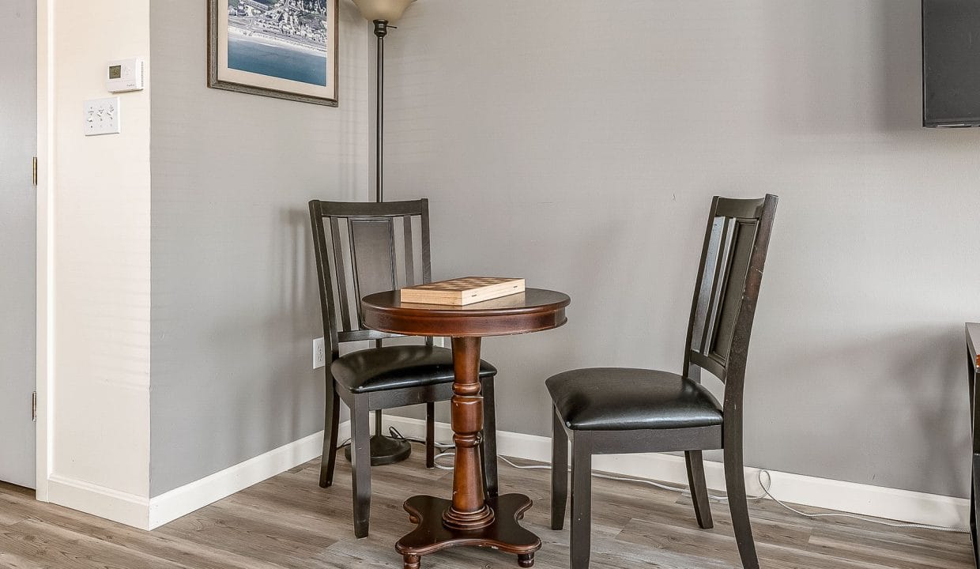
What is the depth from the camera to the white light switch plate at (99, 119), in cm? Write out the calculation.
Edge pixels: (101, 97), (101, 135)
Real span across the line of sight ≈ 11.6 cm
Span in pixels = 135 - 97 = 38 px
Focal length ≈ 740 px
Distance from the camera = focal length · real span / span in pixels = 740 · 11.6 / 38 = 225.9 cm
